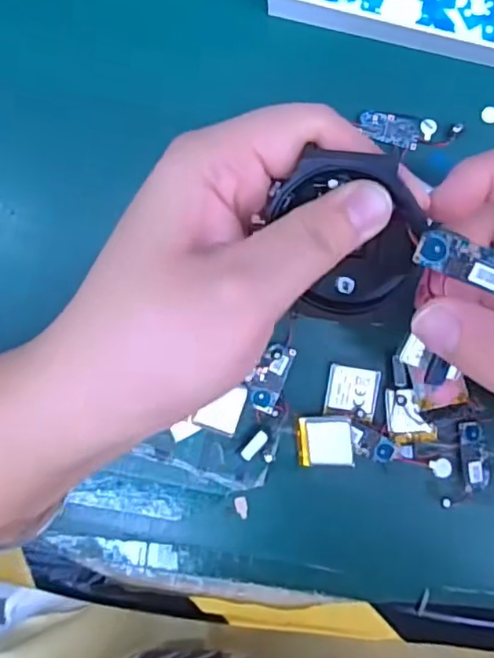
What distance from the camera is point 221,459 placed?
272 mm

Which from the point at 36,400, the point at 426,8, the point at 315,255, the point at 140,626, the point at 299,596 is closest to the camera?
the point at 315,255

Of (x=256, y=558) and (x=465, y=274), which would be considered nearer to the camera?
(x=465, y=274)

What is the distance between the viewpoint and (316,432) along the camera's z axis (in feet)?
0.85

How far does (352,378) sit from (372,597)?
0.09 metres

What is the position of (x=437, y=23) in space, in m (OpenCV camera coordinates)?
(0.085, -0.136, 0.246)

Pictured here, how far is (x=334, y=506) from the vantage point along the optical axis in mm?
272

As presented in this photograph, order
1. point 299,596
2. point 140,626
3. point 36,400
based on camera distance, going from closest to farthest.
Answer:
point 36,400 < point 299,596 < point 140,626

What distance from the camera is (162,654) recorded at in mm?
342

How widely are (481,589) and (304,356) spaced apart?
0.411ft

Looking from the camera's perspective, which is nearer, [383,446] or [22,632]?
[383,446]

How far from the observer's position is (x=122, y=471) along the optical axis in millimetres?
273

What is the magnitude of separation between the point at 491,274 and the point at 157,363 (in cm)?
9.3

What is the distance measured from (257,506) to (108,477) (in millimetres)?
63

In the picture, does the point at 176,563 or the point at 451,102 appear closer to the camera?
the point at 451,102

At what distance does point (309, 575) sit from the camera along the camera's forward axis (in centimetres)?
27.5

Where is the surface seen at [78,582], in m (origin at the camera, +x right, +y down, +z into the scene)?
(-0.066, 0.099, 0.276)

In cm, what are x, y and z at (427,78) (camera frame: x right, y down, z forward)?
(8.0, -11.1, 25.0)

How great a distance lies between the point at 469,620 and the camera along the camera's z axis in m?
0.28

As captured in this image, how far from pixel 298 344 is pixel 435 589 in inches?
4.67

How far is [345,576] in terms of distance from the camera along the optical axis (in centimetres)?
27.5

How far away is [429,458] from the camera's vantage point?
0.864 ft
